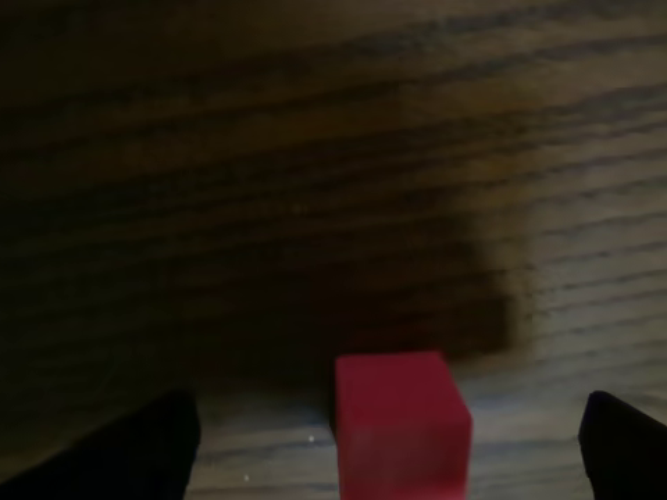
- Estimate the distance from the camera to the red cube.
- approx. 0.088 metres
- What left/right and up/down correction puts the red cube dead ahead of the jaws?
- right: 0.004 metres, up: 0.007 metres
